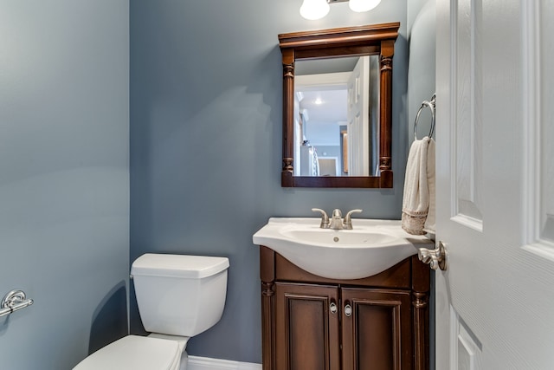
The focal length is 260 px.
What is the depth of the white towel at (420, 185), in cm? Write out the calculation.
Endpoints: (420, 138), (418, 235)
Real size: about 38.3 cm
Apparent size = sqrt((420 - 418)^2 + (235 - 138)^2) = 97 px
Distance from the camera = focal length * real size / apparent size = 260 * 38.3 / 97 = 102.7 cm
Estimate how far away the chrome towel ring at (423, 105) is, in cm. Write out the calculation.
Endpoints: (433, 93), (432, 138)
Real size: about 17.4 cm
Apparent size = sqrt((433 - 432)^2 + (138 - 93)^2) = 45 px
Distance from the camera = focal length * real size / apparent size = 260 * 17.4 / 45 = 100.5 cm
